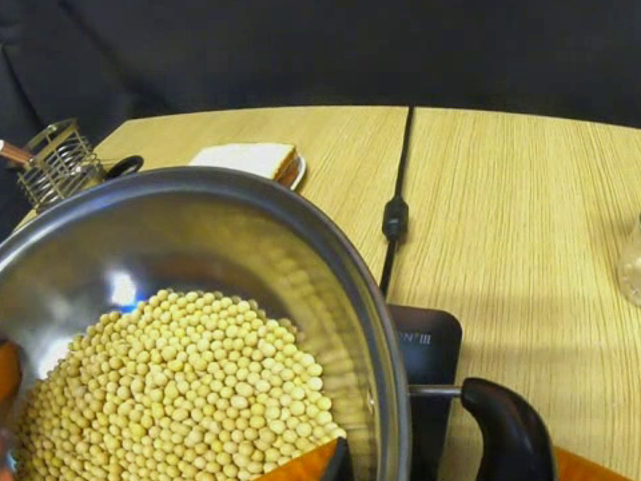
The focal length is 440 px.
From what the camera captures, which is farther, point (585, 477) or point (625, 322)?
point (625, 322)

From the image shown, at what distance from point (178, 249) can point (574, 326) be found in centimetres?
25.9

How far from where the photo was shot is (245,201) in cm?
18.5

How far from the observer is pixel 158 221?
8.62 inches

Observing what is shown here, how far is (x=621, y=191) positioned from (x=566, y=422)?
253 mm

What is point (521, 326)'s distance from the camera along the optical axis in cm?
25.8

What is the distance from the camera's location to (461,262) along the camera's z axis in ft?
1.008

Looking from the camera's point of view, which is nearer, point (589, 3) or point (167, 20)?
point (589, 3)

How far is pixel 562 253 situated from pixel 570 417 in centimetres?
14.7

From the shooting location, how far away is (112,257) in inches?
9.23

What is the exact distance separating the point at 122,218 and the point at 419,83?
0.355m

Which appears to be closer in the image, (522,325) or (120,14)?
(522,325)

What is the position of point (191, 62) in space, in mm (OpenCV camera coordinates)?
(-184, -265, 509)

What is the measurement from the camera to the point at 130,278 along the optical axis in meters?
0.245

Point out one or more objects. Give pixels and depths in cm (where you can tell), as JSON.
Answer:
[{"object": "table", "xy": [528, 306], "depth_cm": 26.7}, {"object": "dark cooktop", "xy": [422, 348]}]

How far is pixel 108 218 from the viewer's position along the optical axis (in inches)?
8.63

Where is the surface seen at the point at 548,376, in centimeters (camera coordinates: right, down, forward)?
(14.1, 9.8, 22.9)

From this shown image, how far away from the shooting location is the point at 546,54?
349mm
